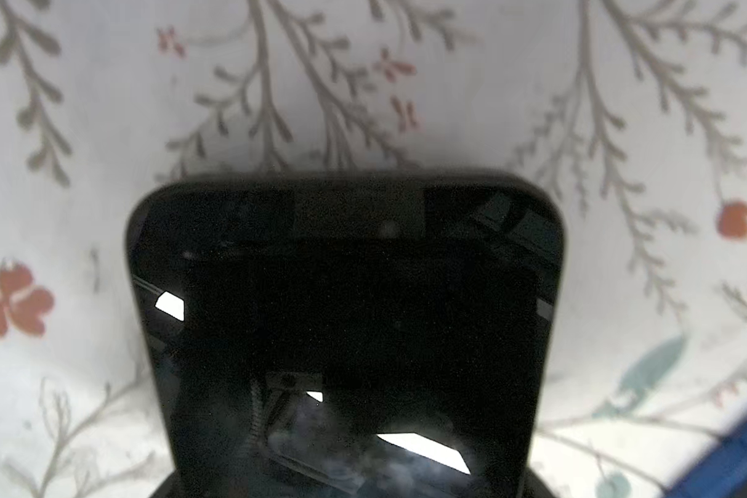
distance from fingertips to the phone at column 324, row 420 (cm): 2.7
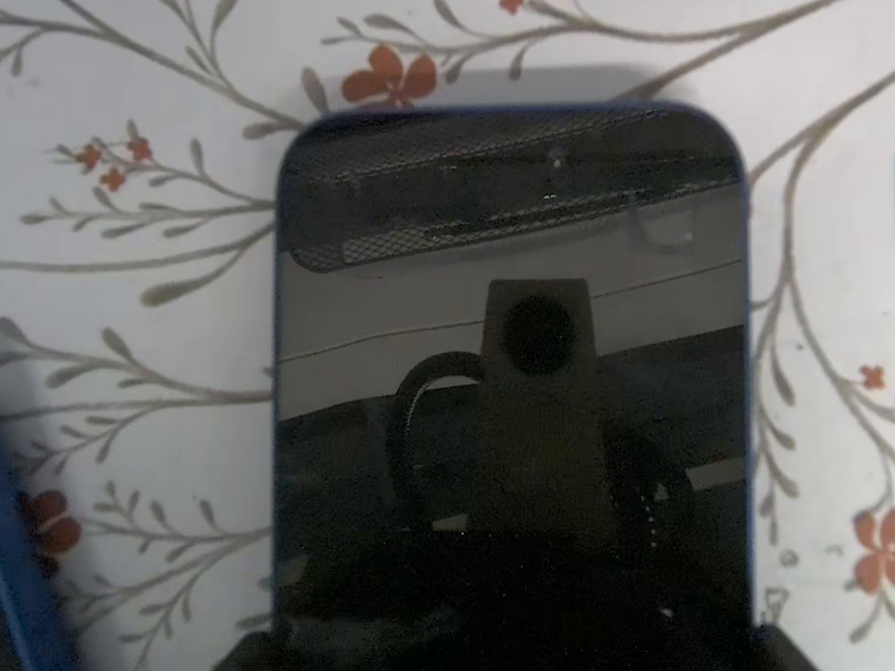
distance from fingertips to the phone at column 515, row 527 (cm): 2.4
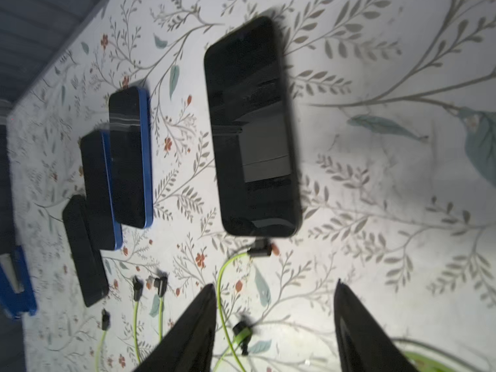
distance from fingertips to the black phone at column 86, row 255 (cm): 35.6
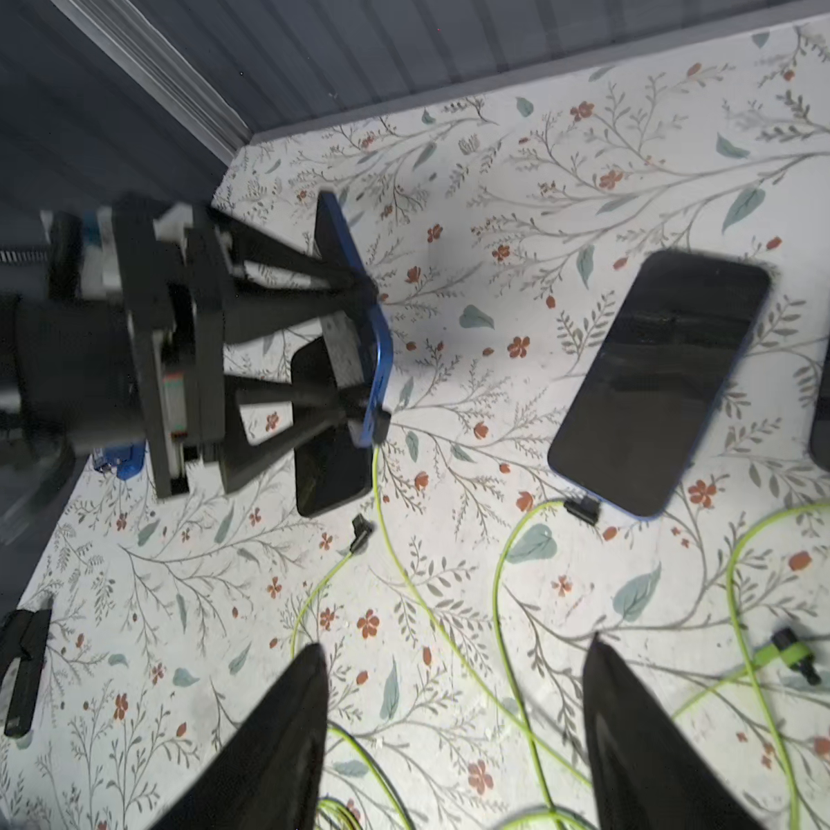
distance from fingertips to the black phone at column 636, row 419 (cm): 20.0
